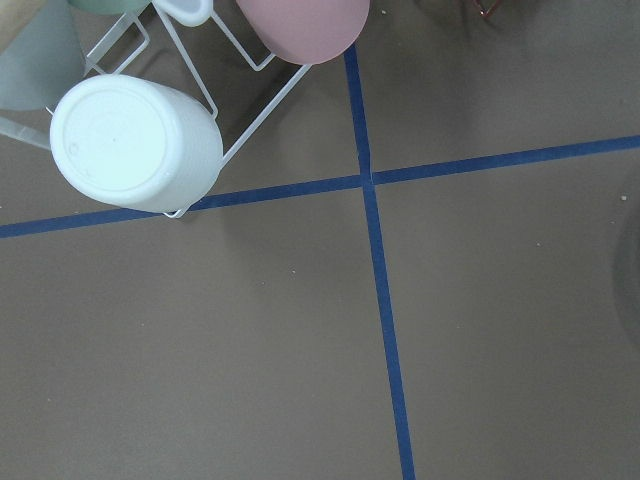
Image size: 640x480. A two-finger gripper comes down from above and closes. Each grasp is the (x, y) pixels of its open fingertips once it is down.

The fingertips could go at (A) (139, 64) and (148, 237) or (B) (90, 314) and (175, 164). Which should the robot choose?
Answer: A

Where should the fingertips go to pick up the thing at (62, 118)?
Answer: [[111, 223], [174, 72]]

